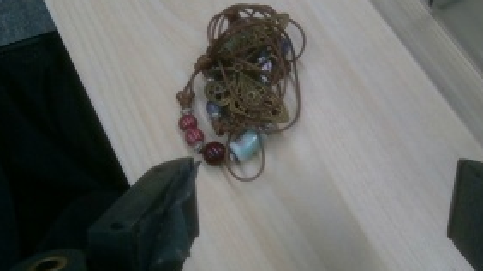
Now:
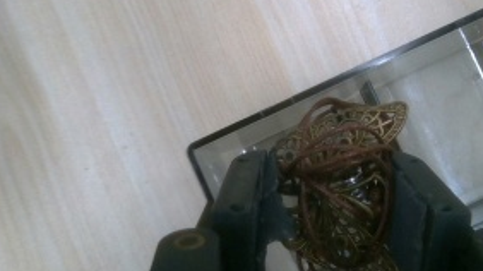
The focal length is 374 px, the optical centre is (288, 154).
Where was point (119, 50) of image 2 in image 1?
out of view
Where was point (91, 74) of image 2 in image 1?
out of view
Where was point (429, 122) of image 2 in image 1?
out of view
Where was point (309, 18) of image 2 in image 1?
out of view
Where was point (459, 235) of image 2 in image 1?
on the gripper
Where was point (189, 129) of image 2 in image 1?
out of view
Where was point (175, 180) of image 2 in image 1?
out of view
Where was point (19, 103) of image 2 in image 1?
out of view
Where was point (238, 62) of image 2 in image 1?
out of view
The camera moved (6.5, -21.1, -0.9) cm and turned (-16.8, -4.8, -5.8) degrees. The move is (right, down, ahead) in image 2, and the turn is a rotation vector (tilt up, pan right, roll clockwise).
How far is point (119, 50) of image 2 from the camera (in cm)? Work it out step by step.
Match in image 1: out of view, so can't triangulate
Depth by eye ≈ 16.3 cm
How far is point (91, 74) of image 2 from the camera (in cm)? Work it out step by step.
Match in image 1: out of view, so can't triangulate
Depth by eye ≈ 16.4 cm
